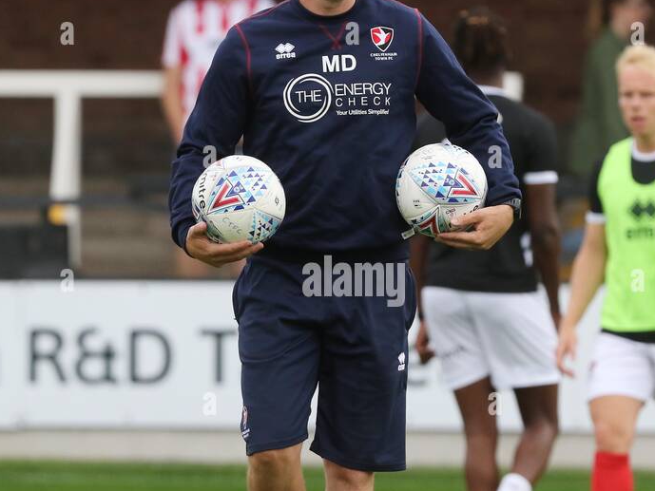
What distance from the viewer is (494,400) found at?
34.4 ft

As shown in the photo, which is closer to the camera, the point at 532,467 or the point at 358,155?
the point at 358,155

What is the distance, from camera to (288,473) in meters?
7.01

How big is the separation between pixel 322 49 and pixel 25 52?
57.8ft

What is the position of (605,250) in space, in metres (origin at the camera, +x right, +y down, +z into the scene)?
(1.18, 0.02, 10.05)

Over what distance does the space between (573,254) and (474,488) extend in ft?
18.0

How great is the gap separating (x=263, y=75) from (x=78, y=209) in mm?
9201

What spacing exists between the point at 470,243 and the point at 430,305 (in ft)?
11.7

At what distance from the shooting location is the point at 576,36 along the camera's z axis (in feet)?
78.5

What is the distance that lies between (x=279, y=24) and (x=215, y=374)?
8231 millimetres

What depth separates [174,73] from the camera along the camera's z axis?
17.0 m

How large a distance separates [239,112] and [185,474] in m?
8.41

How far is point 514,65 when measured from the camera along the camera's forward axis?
77.8 ft

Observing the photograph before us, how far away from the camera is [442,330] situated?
1047 centimetres

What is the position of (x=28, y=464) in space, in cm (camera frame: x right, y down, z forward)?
(-194, 142, 1540)

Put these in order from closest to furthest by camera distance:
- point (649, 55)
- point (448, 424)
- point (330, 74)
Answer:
point (330, 74), point (649, 55), point (448, 424)

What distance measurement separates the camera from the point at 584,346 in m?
14.9

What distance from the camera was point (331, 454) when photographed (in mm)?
7065

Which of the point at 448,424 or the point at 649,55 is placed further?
the point at 448,424

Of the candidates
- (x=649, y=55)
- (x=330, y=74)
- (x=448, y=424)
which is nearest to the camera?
(x=330, y=74)

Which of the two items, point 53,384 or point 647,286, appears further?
point 53,384

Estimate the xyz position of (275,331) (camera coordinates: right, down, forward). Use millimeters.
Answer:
(-154, 254, 6970)

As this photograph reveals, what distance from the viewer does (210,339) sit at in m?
15.1
